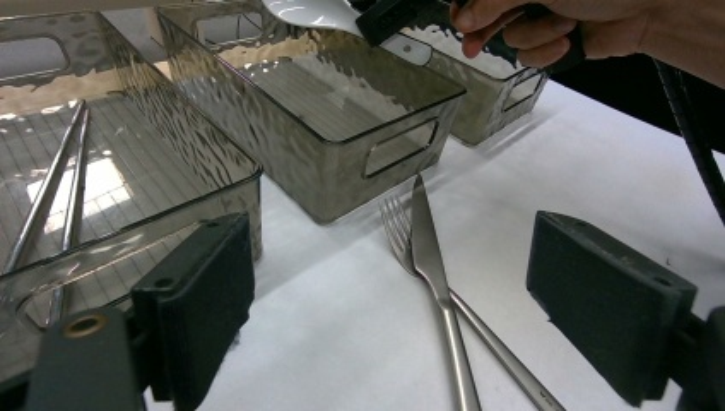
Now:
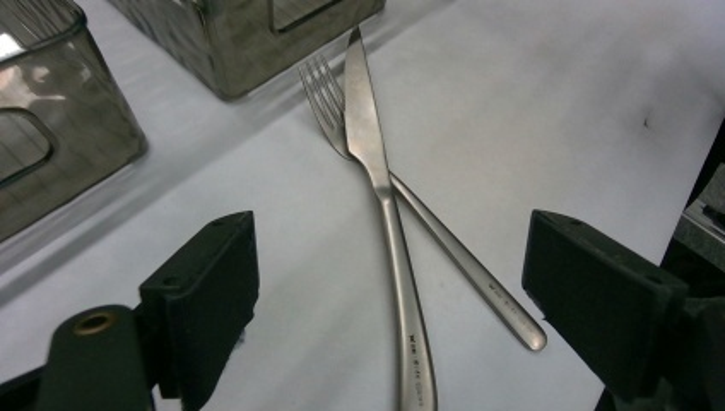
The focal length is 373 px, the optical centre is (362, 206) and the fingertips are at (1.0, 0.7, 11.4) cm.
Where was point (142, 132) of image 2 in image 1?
[262, 243]
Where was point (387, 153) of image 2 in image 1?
[445, 272]
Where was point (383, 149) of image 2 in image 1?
[443, 269]
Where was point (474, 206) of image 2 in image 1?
[521, 322]
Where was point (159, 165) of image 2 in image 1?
[269, 268]
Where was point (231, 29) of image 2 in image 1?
[336, 174]
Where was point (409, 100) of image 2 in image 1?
[461, 231]
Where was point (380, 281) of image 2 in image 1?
[443, 381]
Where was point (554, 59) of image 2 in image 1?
[578, 205]
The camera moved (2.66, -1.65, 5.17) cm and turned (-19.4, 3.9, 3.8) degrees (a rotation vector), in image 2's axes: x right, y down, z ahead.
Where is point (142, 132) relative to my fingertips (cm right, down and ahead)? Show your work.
Match in image 1: (262, 243)
Lens distortion: small
Corrected for the turn = (262, 243) rotated by (19.4, -3.9, -3.8) degrees = (230, 122)
Disparity in x = 230 − 142 = 88 px
Pixels from centre = 230 − 362 = -132 px
Depth = (focal length × move right − pixels from centre × move ahead) ÷ disparity = (373 × 2.66 − (-132) × 5.17) ÷ 88 = (992.18 − (-682.44)) ÷ 88 = 1674.62 ÷ 88 = 19.0 cm
Right of the camera = (x − centre x) × depth ÷ focal length = (142 − 362) × 19.0 ÷ 373 = -11.2 cm
Down from the camera = (y − centre y) × depth ÷ focal length = (132 − 206) × 19.0 ÷ 373 = -3.8 cm
From the fingertips = (right, down, depth) − fingertips = (-11.2, -3.8, 19.0) − (1.0, 0.7, 11.4) = (-12.2, -4.5, 7.6) cm
Between the fingers? no
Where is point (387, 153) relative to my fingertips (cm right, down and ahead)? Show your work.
Match in image 1: (445, 272)
Lens distortion: small
Corrected for the turn = (445, 272) rotated by (19.4, -3.9, -3.8) degrees = (418, 140)
Disparity in x = 418 − 387 = 31 px
Pixels from centre = 418 − 362 = 56 px
Depth = (focal length × move right − pixels from centre × move ahead) ÷ disparity = (373 × 2.66 − 56 × 5.17) ÷ 31 = (992.18 − 289.52) ÷ 31 = 702.66 ÷ 31 = 22.7 cm
Right of the camera = (x − centre x) × depth ÷ focal length = (387 − 362) × 22.7 ÷ 373 = 1.5 cm
Down from the camera = (y − centre y) × depth ÷ focal length = (153 − 206) × 22.7 ÷ 373 = -3.2 cm
From the fingertips = (right, down, depth) − fingertips = (1.5, -3.2, 22.7) − (1.0, 0.7, 11.4) = (0.5, -3.9, 11.3) cm
Between the fingers? no
